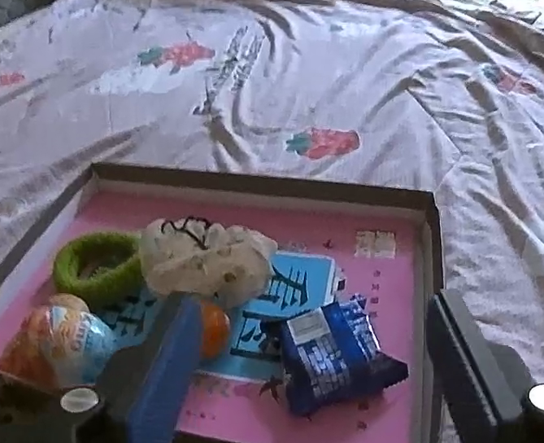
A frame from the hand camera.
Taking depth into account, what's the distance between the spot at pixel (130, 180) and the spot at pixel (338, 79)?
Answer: ~0.291 m
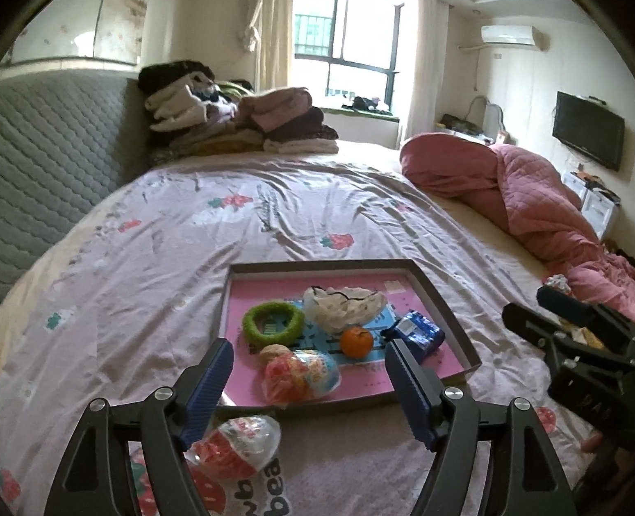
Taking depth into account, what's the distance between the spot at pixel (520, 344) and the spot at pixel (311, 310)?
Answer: ~0.343 m
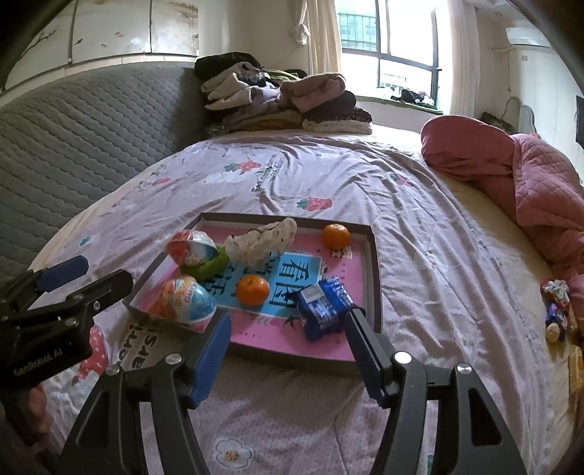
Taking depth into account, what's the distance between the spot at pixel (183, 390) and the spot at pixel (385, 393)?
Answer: ~0.069 m
